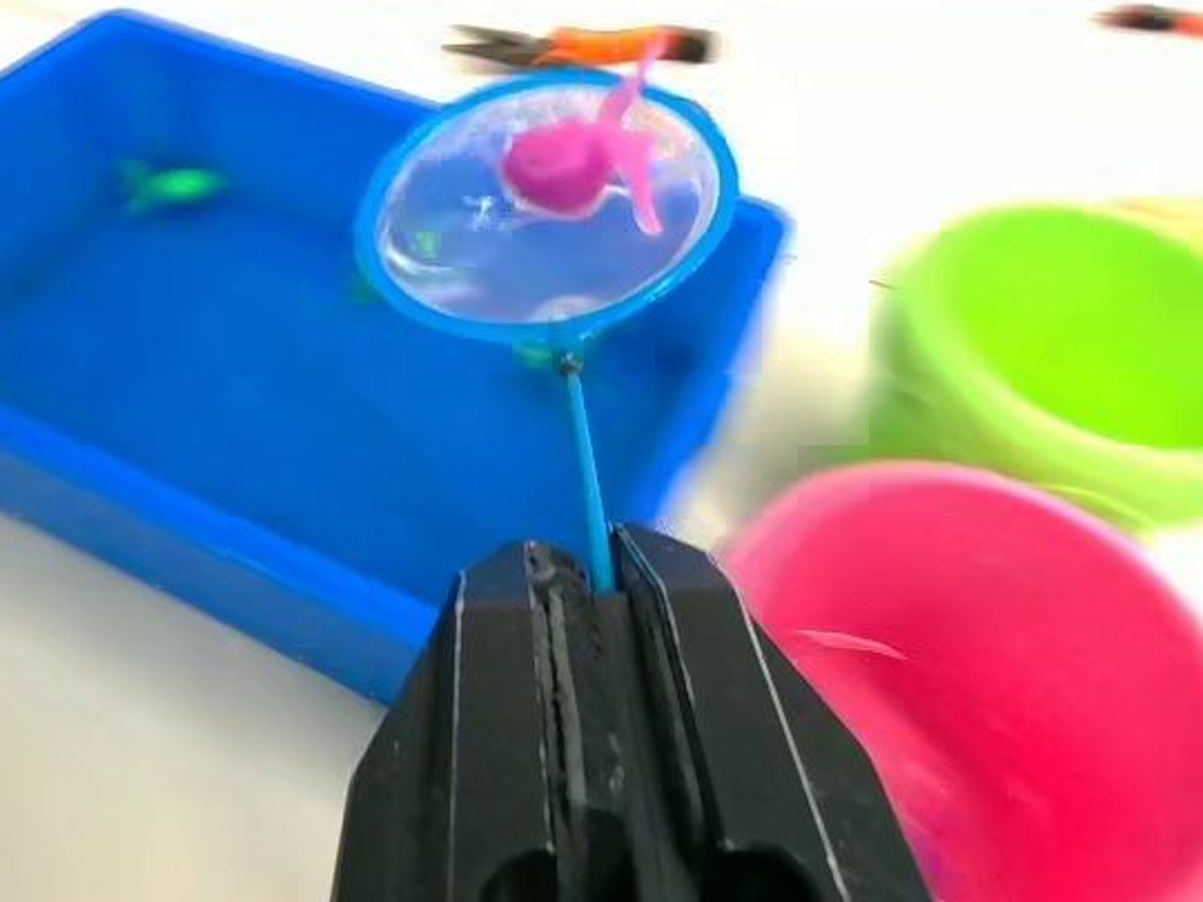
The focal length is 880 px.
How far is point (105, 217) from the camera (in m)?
0.358
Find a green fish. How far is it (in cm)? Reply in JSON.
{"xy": [152, 190], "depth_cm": 37.3}
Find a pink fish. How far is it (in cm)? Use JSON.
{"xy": [560, 168], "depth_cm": 18.7}
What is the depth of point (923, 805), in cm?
23.9
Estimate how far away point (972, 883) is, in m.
0.227
